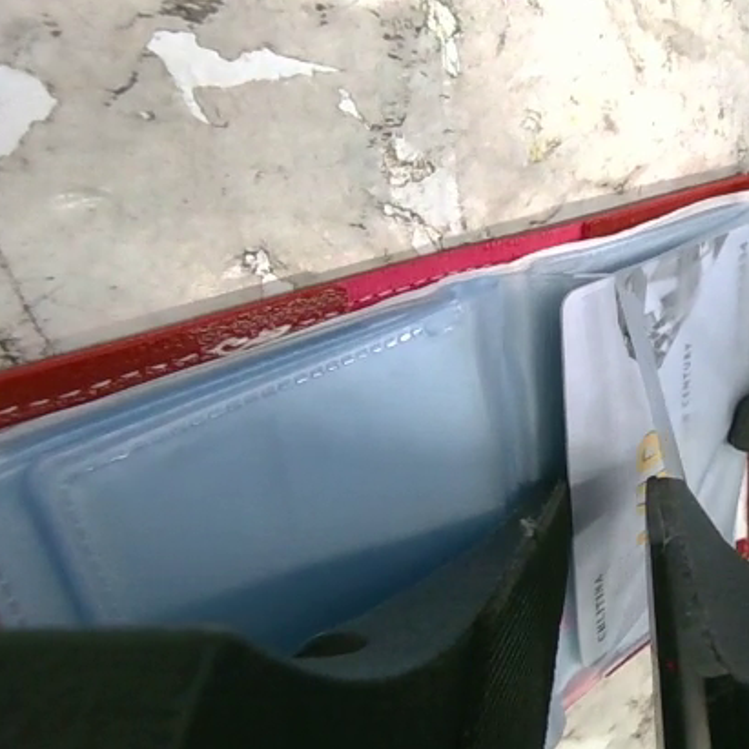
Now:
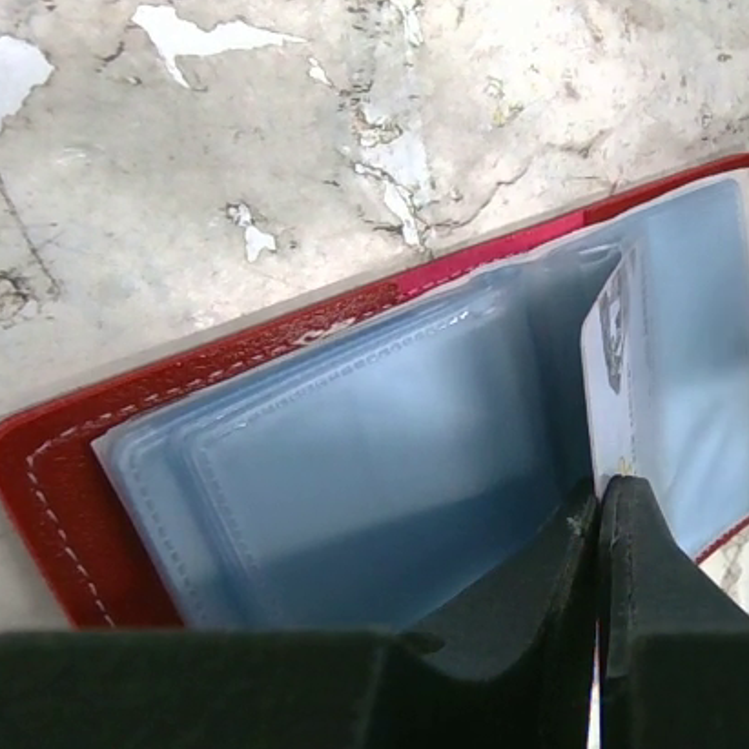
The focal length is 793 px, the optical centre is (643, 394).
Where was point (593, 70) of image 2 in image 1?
[633, 101]
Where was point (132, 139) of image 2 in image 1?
[142, 181]
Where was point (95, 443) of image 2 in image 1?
moved
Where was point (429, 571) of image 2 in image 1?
hidden
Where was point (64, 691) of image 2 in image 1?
on the gripper
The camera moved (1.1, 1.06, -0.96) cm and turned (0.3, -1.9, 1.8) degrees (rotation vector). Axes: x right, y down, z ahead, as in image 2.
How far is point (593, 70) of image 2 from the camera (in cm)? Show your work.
Match in image 1: (633, 101)
Lens distortion: small
With the camera's turn undone = (633, 101) rotated by (-0.3, 1.9, -1.8) degrees = (650, 106)
Parallax in x = 650 - 593 = 57 px
Pixels from centre = 650 - 643 = 7 px
Depth = (focal length * move right - pixels from centre * move ahead) / parallax = (793 * 1.1 - 7 * (-0.96)) / 57 = (872.3 - (-6.72)) / 57 = 879.02 / 57 = 15.4 cm
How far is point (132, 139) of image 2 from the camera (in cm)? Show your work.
Match in image 1: (142, 181)
Lens distortion: too large to triangulate
Depth by eye ~ 9.9 cm
